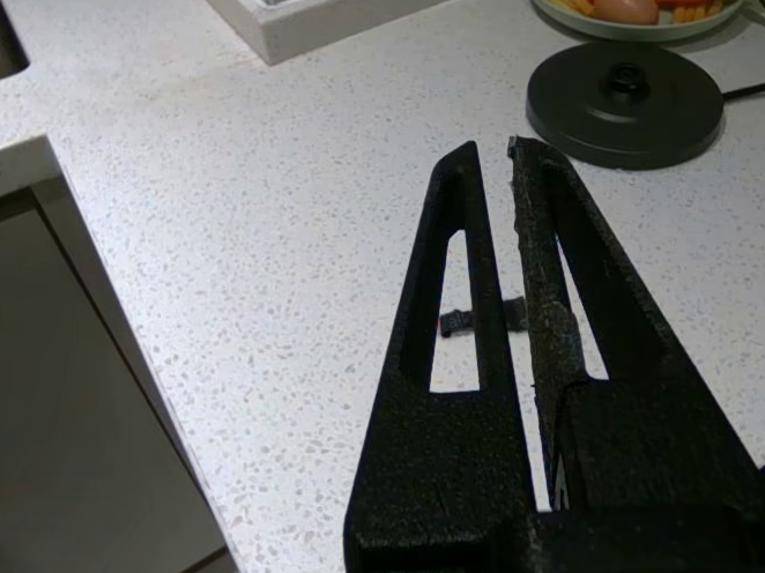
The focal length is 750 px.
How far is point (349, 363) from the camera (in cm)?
40.7
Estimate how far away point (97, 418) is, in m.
0.787
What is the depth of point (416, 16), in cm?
67.7
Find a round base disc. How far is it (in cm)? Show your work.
Pixel: (623, 102)
Endpoints: (527, 100), (723, 111)
Size in the image = sqrt((723 - 527)^2 + (111 - 100)^2) = 196 px
True size ≈ 14.0 cm
Depth = focal length * true size / size in the image = 750 * 14.0 / 196 = 53.6 cm
